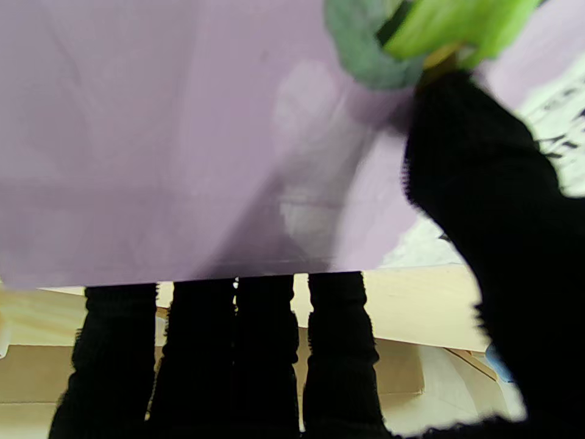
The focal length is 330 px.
For the log: distance between pixel [247, 68] and pixel [359, 372], in metres?
Estimated: 0.085m.
Is pixel [359, 372] less than 0.2m from the camera?
Yes.
In the actual world, pixel [438, 394] is how far from pixel [3, 357], in metres?
About 0.596m apart.
Is it pixel [419, 350] or pixel [3, 357] that's farther from the camera?
Pixel [419, 350] is farther.
Figure out whether pixel [438, 394] or pixel [247, 68] is nearer the camera.
Pretty sure it's pixel [247, 68].
